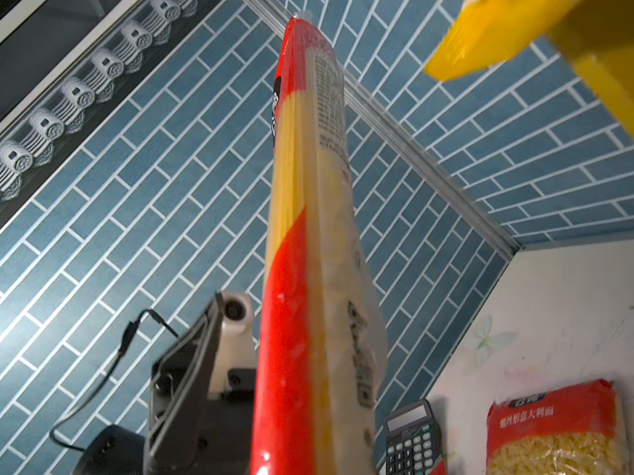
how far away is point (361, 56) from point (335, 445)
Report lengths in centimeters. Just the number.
72
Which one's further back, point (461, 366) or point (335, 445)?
point (461, 366)
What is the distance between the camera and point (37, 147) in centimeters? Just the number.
60
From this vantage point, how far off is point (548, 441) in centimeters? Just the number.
37
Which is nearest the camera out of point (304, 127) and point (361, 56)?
point (304, 127)
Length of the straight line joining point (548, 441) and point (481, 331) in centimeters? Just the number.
30
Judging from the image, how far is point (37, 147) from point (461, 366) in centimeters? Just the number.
89
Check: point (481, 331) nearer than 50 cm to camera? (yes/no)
no
